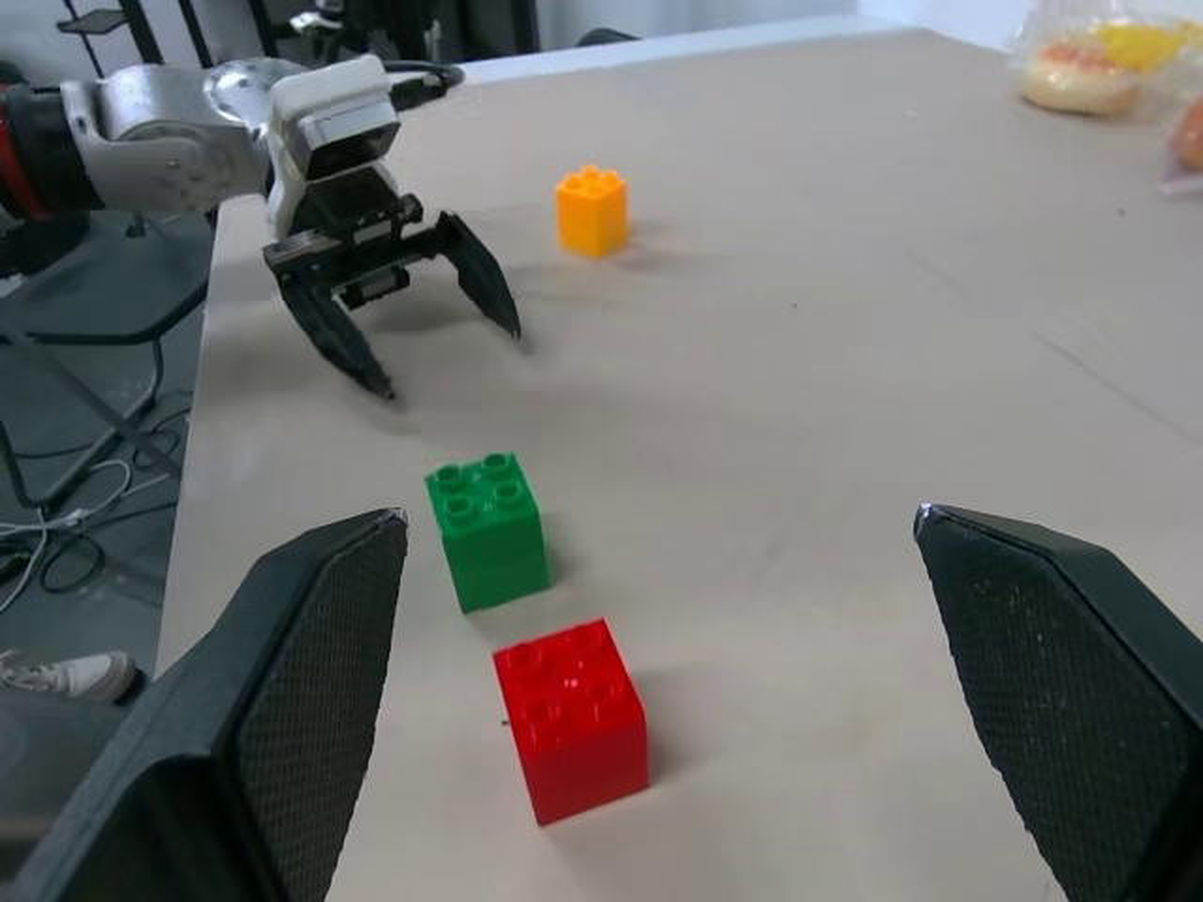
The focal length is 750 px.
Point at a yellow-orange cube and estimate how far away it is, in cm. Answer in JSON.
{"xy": [591, 196], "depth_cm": 41.5}
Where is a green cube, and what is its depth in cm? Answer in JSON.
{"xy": [485, 512], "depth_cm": 22.2}
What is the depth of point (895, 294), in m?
0.381
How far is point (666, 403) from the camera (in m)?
0.320
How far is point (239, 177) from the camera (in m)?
0.346
